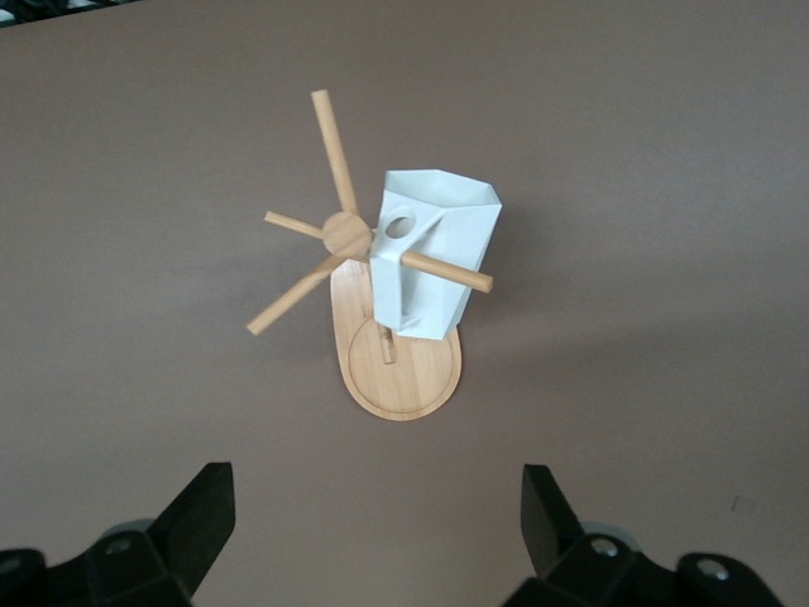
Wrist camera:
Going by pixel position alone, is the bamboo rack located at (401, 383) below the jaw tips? no
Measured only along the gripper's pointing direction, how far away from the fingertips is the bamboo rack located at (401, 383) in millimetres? ~390mm
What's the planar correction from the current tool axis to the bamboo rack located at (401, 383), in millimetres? right 1mm; down 57mm
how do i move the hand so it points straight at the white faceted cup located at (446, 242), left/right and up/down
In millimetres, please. right 34mm; up 91mm
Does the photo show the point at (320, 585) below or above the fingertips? below
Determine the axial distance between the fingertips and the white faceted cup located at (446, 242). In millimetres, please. ~148mm
